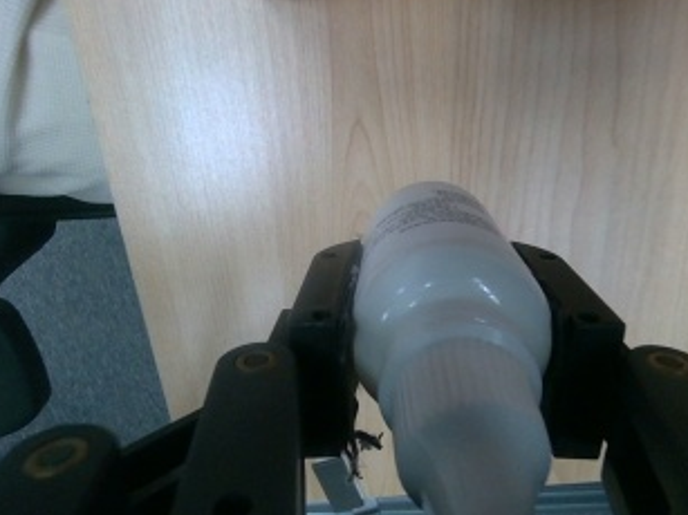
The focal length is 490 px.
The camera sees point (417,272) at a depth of 7.6 cm.
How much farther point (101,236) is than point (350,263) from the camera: 81.4 cm.
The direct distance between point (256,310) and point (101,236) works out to 75.2 cm.
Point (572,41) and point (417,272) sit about 20.1 cm from each other.
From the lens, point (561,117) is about 23.2 cm away.
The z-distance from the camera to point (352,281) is 9.4 cm.
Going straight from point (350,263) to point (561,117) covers 18.1 cm.
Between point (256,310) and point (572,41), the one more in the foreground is point (572,41).
